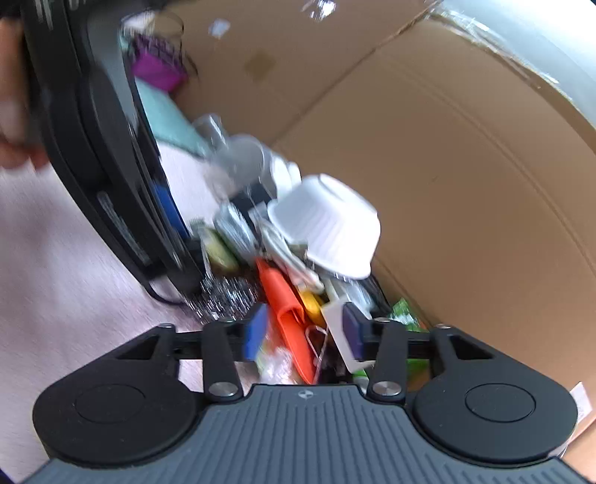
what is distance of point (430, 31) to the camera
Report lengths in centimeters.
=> 31.2 centimeters.
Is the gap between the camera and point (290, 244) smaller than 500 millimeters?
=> Yes.
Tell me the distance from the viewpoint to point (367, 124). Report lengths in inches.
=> 13.5 inches.
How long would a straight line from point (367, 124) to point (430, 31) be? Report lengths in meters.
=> 0.210 meters.
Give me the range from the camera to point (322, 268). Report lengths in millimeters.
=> 201 millimeters.
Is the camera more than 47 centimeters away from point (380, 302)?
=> No.
